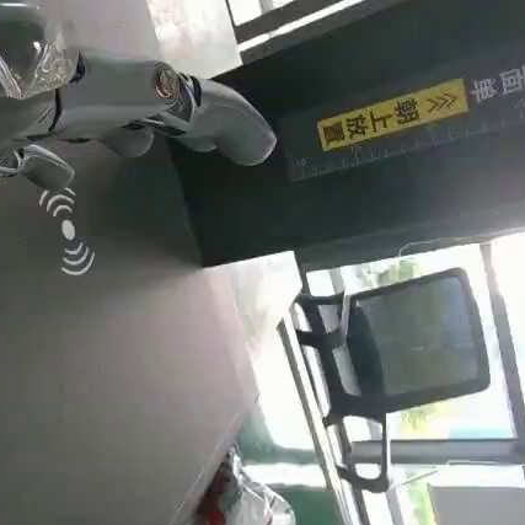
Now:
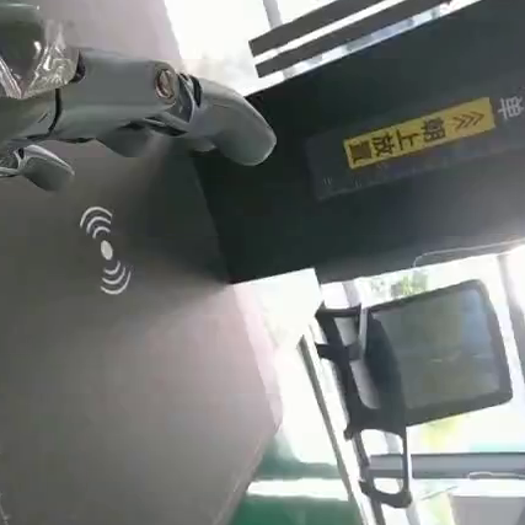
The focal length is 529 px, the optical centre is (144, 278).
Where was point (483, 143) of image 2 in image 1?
[457, 125]
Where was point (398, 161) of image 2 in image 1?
[372, 143]
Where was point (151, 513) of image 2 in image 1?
[110, 497]
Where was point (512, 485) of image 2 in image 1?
[488, 470]
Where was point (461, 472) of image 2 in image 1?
[441, 458]
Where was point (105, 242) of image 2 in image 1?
[66, 222]
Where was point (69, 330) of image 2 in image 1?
[25, 310]
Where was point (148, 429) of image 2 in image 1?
[109, 413]
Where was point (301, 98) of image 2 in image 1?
[275, 79]
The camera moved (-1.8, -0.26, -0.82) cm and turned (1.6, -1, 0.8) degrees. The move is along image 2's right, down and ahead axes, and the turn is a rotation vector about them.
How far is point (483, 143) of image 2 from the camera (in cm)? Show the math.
Same point in image 1: (457, 125)
Lens distortion: too large to triangulate
Estimated depth: about 35.3 cm
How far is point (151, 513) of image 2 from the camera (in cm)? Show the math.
Same point in image 1: (110, 497)
Lens distortion: small
Corrected for the turn = (110, 497) rotated by (-1.6, 1, -0.8) degrees = (122, 515)
Parallax in x = 122 - 151 = -29 px
Pixels from centre = 122 - 144 = -22 px
Depth = (focal length * move right - pixels from centre * move ahead) / parallax = (529 * (-1.8) - (-22) * (-0.82)) / (-29) = (-952.2 - 18.04) / (-29) = -970.24 / (-29) = 33.5 cm
